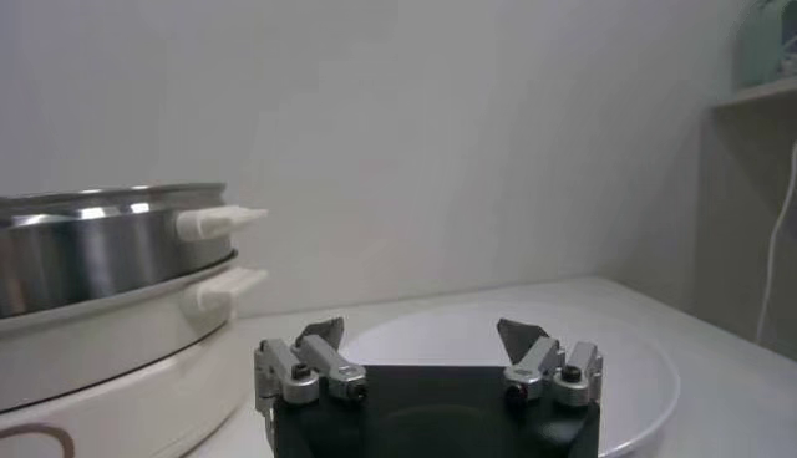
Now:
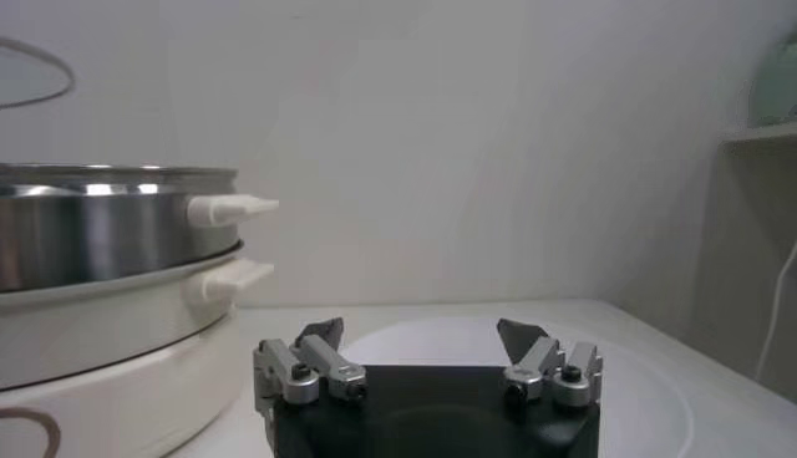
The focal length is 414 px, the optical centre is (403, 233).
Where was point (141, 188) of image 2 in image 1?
[133, 208]
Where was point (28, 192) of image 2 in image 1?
[26, 221]
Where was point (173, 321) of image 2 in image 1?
[174, 332]
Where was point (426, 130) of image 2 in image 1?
[412, 126]
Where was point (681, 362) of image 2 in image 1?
[678, 332]
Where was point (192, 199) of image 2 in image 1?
[179, 215]
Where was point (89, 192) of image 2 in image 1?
[83, 216]
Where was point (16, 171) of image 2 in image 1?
[14, 203]
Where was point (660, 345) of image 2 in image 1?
[657, 317]
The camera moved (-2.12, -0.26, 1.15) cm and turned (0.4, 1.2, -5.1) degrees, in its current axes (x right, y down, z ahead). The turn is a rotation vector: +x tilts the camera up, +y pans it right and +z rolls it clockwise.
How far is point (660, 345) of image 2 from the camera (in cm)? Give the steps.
In image 1: (657, 317)
Lens distortion: small
With the camera's turn undone = (657, 317) rotated by (-0.4, -1.2, 5.1) degrees = (637, 341)
Shift in x = 637 - 660 = -23 px
Pixels from centre = 637 - 403 = 234 px
Depth = (focal length * move right - pixels from centre * move ahead) / shift = (414 * (-2.12) - 234 * 1.15) / (-23) = (-877.68 - 269.1) / (-23) = -1146.78 / (-23) = 49.9 cm
